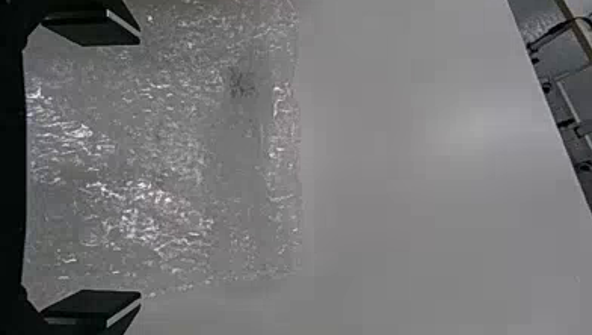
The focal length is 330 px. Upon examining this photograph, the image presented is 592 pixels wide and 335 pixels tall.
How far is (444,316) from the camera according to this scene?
0.291 m

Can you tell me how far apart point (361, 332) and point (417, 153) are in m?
0.178

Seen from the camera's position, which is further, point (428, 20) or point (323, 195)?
point (428, 20)

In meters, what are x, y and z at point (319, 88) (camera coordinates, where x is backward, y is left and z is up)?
(-0.314, -0.022, 0.076)

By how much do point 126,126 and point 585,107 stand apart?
254.8 cm

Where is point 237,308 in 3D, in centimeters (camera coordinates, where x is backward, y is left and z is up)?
(-23.9, 4.2, -10.3)

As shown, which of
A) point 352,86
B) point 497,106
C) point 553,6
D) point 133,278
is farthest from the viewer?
point 553,6

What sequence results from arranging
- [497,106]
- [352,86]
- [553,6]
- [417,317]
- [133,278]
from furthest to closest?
[553,6]
[497,106]
[352,86]
[417,317]
[133,278]

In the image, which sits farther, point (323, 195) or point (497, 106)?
point (497, 106)

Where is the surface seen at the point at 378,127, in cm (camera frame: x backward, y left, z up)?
(-32.4, -8.2, 4.0)

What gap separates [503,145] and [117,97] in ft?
1.302

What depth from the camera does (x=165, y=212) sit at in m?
0.245

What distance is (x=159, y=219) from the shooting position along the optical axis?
0.243 metres

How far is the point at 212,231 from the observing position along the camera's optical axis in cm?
25.3

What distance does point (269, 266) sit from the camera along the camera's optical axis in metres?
0.254

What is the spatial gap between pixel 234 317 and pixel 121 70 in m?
0.205

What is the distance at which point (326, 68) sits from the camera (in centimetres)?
32.4

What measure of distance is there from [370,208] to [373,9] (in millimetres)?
232

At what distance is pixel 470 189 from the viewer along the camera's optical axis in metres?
0.340

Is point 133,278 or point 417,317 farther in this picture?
point 417,317

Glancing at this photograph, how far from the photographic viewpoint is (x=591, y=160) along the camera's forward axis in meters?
1.743

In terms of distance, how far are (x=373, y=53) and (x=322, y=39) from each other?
0.196ft

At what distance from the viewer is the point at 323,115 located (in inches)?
12.09
